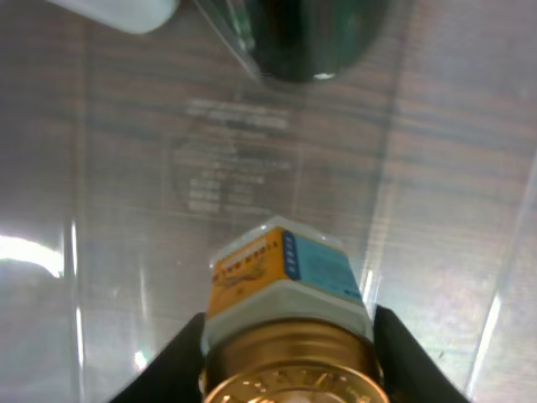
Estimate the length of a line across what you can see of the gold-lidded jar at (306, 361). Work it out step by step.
Physical size: about 3.6 cm
Opposite edges: (207, 361), (376, 361)
Size in the image = 376 - 207 = 169 px
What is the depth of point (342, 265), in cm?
10.1
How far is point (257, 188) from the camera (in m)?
0.135
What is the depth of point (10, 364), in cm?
15.5
